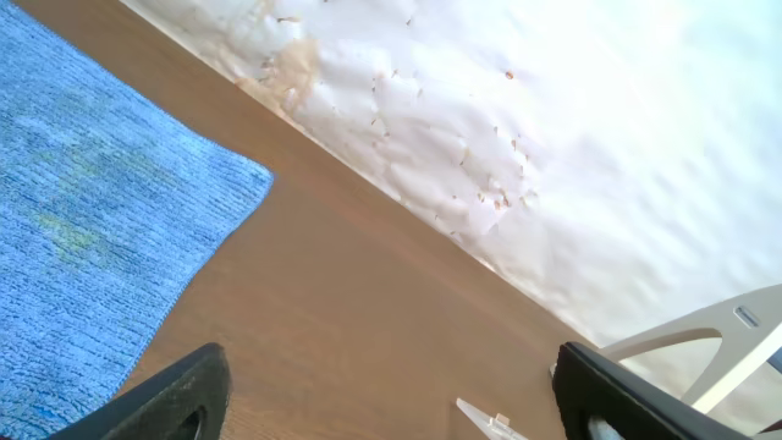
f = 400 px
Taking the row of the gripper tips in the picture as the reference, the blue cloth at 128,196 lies above it.
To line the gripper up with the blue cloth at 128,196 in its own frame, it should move 20.5 cm to the left and 4.2 cm down.
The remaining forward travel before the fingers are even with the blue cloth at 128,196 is 19.2 cm.
